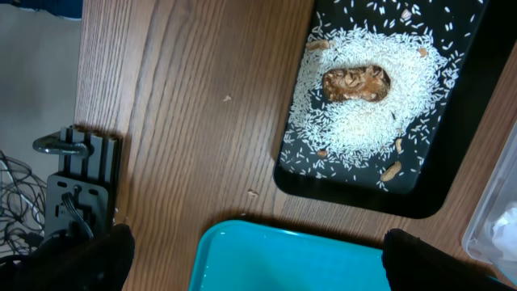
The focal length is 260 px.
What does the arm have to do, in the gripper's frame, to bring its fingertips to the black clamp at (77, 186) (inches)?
8.1 inches left, 3.8 inches down, 6.8 inches forward
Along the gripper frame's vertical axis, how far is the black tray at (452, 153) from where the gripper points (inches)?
2.4 inches down
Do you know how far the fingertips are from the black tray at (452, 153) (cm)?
approximately 28.7 centimetres
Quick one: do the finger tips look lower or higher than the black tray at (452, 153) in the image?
lower
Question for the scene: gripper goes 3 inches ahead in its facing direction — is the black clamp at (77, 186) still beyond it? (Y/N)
Y
